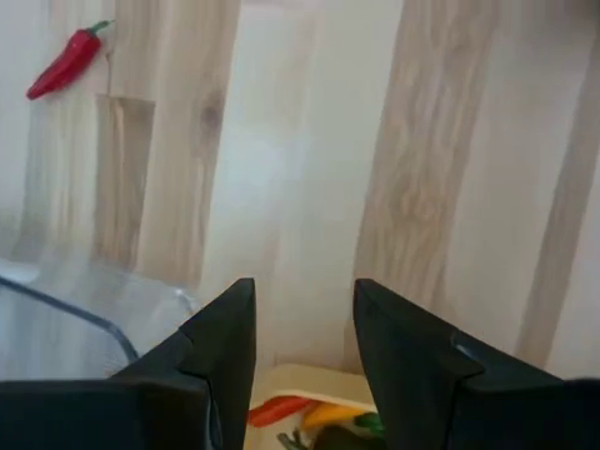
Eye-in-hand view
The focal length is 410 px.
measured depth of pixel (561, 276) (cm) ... 21
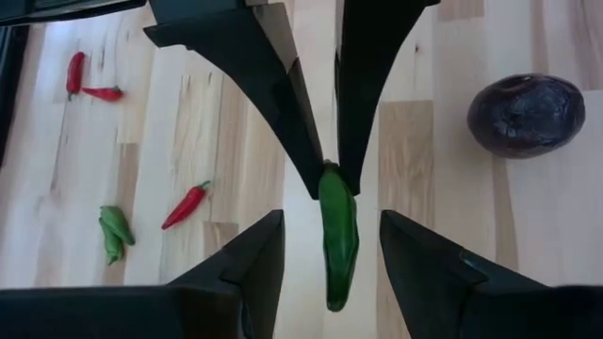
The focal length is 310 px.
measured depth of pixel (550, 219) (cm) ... 23
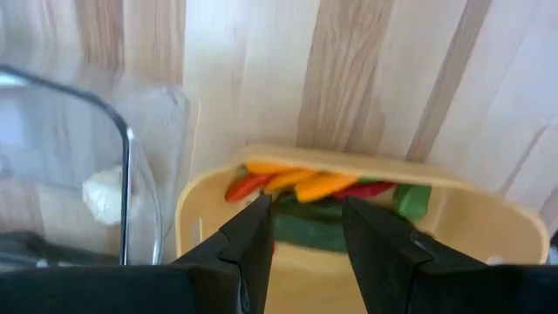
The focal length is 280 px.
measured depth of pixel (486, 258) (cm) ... 19
